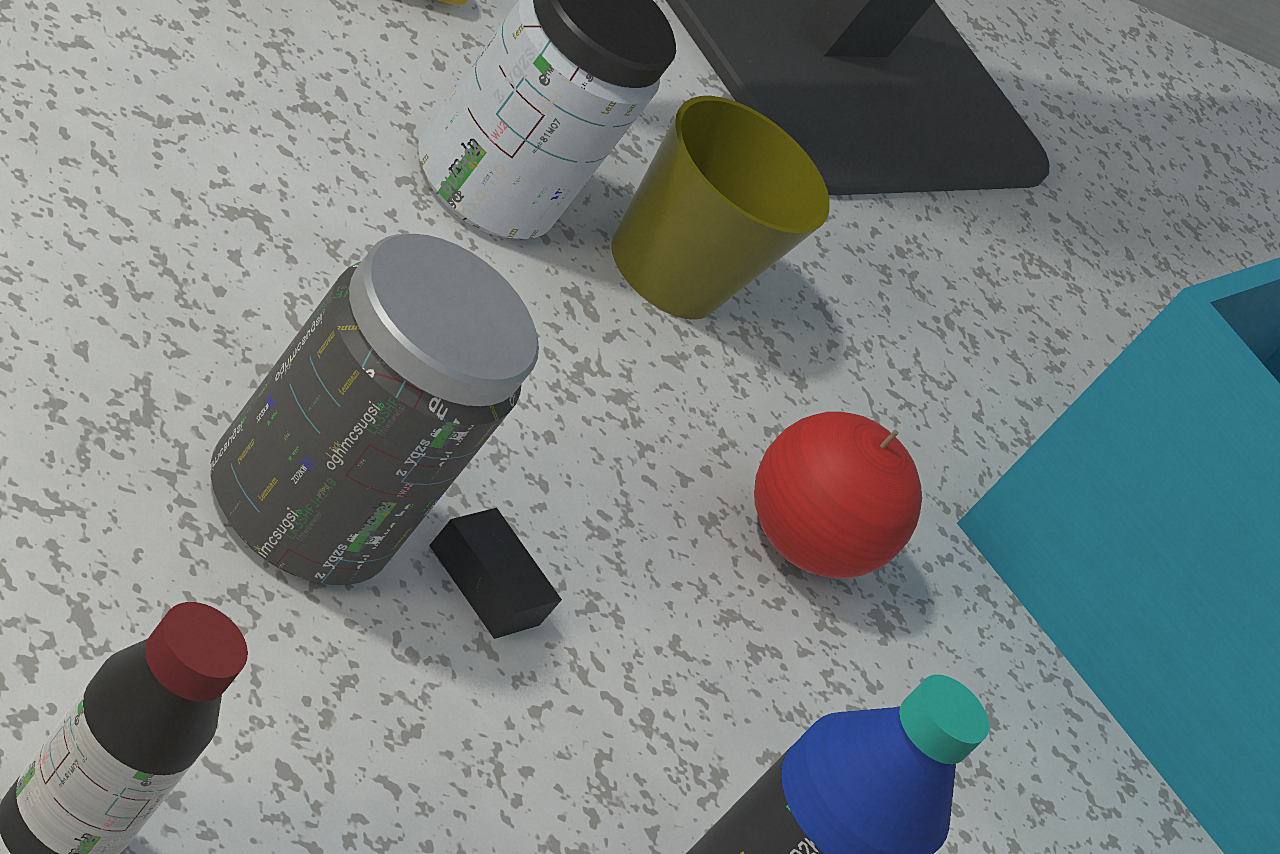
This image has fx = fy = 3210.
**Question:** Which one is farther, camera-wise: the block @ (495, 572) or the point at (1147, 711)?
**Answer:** point at (1147, 711)

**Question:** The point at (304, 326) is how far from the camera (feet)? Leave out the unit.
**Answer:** 4.0

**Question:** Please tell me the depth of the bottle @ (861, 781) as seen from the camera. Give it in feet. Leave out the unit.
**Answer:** 3.8

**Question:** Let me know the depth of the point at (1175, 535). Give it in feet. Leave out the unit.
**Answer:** 4.7

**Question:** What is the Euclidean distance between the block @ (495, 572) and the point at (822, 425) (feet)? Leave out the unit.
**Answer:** 0.6

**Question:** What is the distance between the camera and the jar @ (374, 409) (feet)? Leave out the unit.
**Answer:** 3.9

